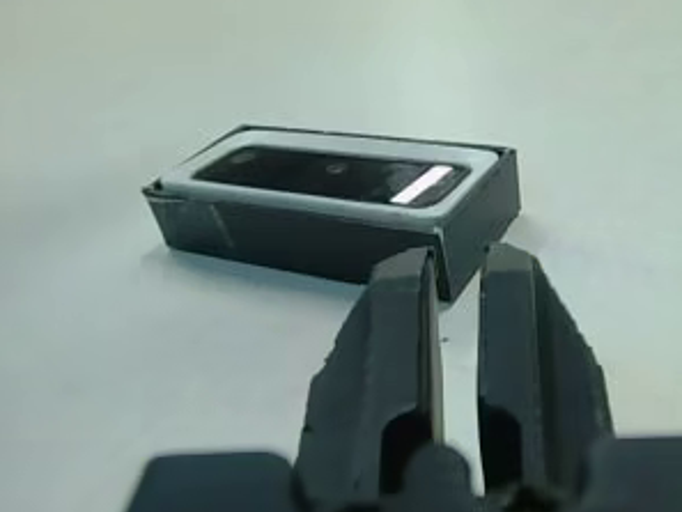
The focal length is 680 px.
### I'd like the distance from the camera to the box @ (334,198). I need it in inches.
about 7.6 in

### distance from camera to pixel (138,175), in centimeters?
about 29.8 cm

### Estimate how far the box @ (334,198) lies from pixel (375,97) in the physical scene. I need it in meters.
about 0.137 m

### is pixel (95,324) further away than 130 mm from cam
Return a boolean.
true

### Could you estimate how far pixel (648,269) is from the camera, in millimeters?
about 171 mm

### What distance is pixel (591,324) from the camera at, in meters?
about 0.159 m

